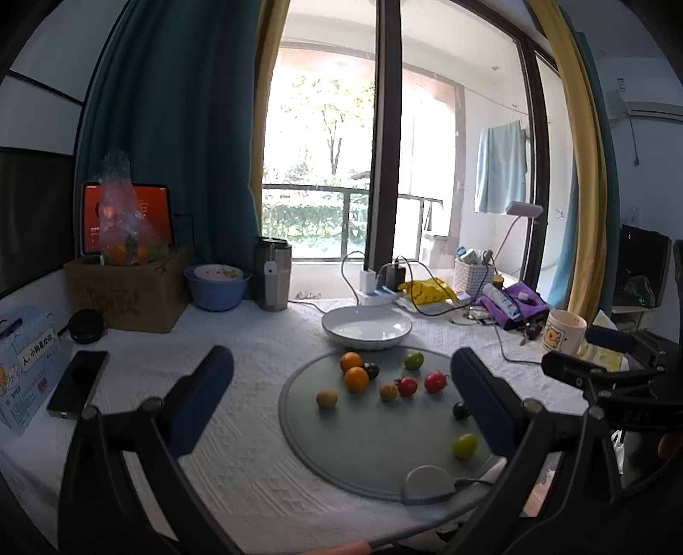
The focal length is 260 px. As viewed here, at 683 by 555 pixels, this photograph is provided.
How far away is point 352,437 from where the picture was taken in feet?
0.831

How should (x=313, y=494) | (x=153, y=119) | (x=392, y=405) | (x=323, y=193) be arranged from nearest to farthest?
1. (x=313, y=494)
2. (x=392, y=405)
3. (x=153, y=119)
4. (x=323, y=193)

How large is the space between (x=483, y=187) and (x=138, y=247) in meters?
2.050

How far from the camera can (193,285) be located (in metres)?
0.499

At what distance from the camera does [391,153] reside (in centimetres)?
69.8

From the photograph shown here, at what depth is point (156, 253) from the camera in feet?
1.370

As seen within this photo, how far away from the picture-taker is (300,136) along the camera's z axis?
1.822 m

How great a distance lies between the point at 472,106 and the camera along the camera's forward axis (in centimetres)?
194.8

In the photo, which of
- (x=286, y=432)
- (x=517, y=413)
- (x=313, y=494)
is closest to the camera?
(x=517, y=413)

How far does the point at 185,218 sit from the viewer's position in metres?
0.592

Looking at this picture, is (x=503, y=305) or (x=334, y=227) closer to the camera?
(x=503, y=305)

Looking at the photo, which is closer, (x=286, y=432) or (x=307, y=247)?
(x=286, y=432)

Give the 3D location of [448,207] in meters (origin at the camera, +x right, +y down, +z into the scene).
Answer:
(1.051, -0.655, 2.305)

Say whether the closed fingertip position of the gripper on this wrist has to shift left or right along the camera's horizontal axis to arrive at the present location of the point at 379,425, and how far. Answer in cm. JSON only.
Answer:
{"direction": "right", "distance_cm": 4.8}

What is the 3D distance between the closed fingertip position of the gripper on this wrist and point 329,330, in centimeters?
37.2

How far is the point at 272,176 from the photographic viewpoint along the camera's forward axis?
189.9 centimetres

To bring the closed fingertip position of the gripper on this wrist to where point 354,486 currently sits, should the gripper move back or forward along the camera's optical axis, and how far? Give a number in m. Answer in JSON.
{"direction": "forward", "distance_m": 0.057}

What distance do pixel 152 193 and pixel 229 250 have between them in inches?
9.97

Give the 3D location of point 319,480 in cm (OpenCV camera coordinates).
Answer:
(-2.0, 19.8, 19.6)

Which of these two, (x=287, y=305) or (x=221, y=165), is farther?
(x=287, y=305)

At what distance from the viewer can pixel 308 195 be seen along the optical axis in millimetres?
2064

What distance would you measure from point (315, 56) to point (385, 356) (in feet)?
7.297

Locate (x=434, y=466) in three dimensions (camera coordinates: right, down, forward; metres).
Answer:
(0.095, 0.191, 0.197)

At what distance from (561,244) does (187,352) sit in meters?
2.349

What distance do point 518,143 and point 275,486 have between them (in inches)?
81.90

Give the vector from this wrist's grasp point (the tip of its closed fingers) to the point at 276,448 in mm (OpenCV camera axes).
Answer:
(-67, 150, 100)

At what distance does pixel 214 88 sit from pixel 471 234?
8.206 feet
